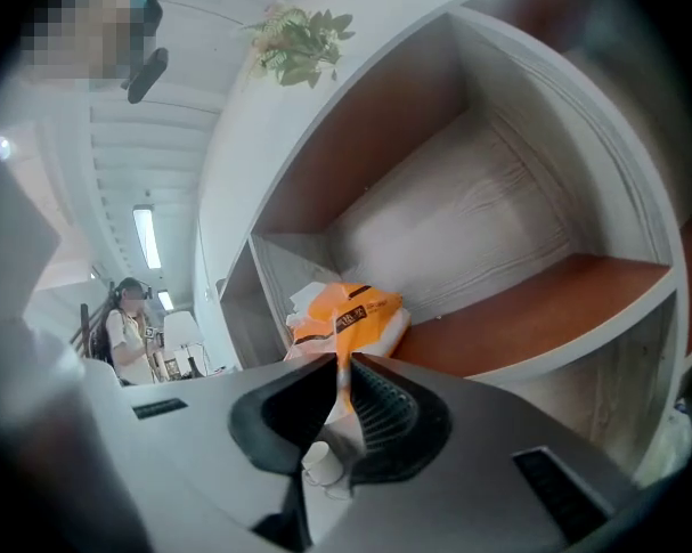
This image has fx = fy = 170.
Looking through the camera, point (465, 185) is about 0.162 m away.
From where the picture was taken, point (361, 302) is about 0.134 m away.
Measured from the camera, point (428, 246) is 0.204 m away.
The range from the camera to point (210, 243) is 1.067 m.
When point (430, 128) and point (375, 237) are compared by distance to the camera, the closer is point (430, 128).
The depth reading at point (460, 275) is 0.185 m.
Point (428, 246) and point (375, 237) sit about 0.078 m from each other.
